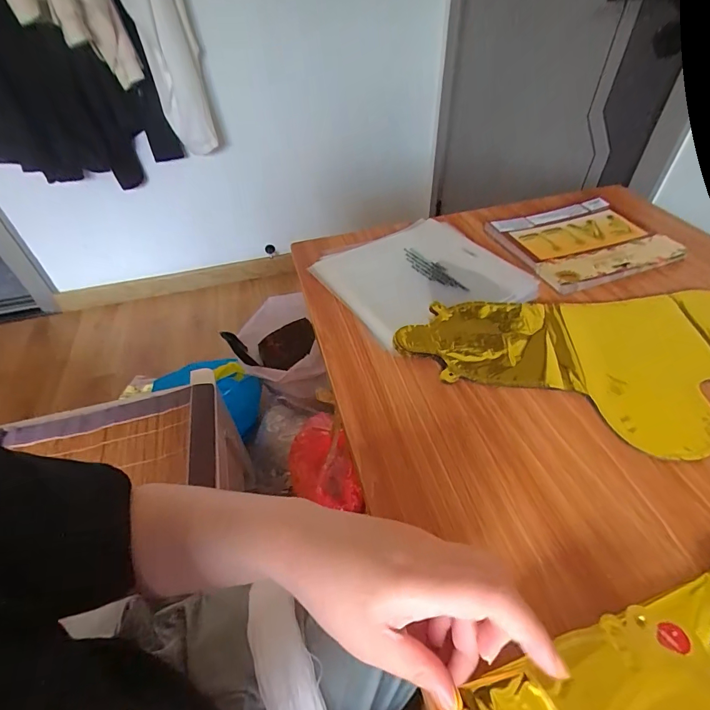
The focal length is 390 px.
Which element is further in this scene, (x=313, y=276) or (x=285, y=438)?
(x=285, y=438)

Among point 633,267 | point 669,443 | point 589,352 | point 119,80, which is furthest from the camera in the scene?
point 119,80

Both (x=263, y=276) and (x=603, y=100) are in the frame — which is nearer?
(x=603, y=100)

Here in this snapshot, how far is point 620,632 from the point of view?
21.5cm

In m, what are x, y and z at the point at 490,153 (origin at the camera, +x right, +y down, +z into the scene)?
(0.497, -0.737, 1.437)

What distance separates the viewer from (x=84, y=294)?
5.404ft

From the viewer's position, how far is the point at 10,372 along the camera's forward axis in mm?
1654

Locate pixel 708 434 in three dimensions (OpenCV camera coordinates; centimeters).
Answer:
(28.6, 6.4, 31.8)

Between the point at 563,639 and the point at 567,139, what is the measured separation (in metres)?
1.651

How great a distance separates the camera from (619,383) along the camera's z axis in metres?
0.359

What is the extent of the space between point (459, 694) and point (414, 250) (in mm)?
452

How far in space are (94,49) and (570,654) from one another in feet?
4.935

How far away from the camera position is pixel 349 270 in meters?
0.507

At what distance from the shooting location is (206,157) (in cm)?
130.9

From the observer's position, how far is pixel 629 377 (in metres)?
0.361

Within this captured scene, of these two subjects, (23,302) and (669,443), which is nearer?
(669,443)

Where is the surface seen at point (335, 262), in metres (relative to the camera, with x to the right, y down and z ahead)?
(-0.025, -0.123, 0.524)

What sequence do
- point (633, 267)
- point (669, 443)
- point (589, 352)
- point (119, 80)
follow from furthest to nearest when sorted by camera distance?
point (119, 80) → point (633, 267) → point (589, 352) → point (669, 443)

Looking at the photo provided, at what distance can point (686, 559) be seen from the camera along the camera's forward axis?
0.859 ft

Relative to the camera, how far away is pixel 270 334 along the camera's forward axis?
1250 millimetres

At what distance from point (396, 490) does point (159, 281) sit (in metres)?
1.706

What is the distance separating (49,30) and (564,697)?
145.2 centimetres

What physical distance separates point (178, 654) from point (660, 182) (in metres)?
1.027
